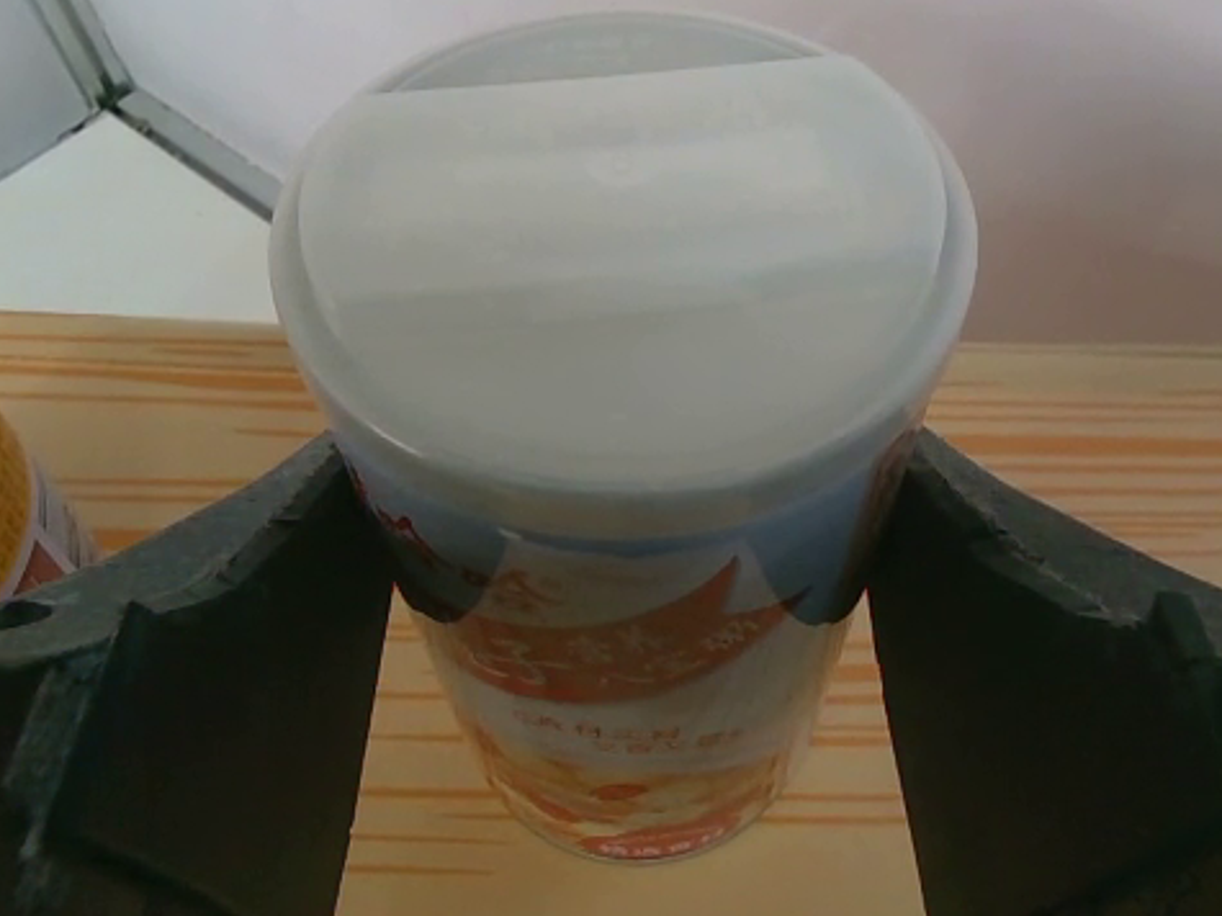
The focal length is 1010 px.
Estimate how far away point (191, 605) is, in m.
0.076
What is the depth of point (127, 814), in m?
0.064
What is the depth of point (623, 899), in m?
0.163
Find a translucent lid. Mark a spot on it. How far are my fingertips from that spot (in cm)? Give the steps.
Where the fingertips would meet: at (633, 427), depth ≈ 14.9 cm
Translucent lid: at (629, 281), depth ≈ 8.7 cm
Ahead = object depth - fingertip depth = 8.7 - 14.9 = -6.2 cm
Right of the fingertips ≈ 0.0 cm
Down from the fingertips ≈ -2.0 cm
Distance = √(ahead² + right² + down²) = √((-6.2)² + 0.0² + (-2.0)²) = 6.5 cm
